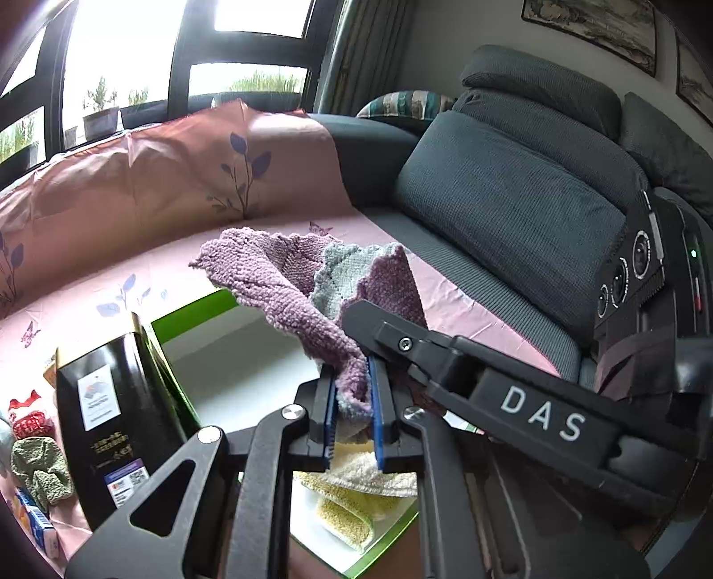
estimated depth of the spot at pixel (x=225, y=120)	0.422 m
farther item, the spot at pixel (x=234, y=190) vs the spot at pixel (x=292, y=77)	the spot at pixel (x=292, y=77)
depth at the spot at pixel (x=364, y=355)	0.107 m
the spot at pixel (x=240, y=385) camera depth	0.254 m
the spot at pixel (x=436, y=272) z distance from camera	0.525 m
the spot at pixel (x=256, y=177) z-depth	0.491 m
